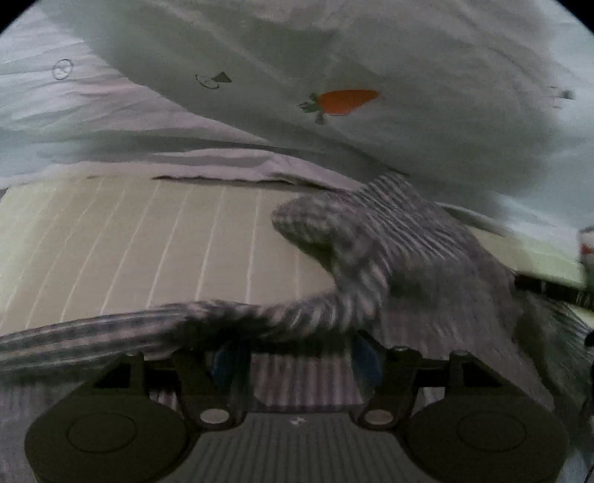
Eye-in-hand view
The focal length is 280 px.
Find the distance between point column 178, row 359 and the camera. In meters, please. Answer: 0.086
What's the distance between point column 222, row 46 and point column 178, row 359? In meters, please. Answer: 0.236
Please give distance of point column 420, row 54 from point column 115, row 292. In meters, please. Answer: 0.314
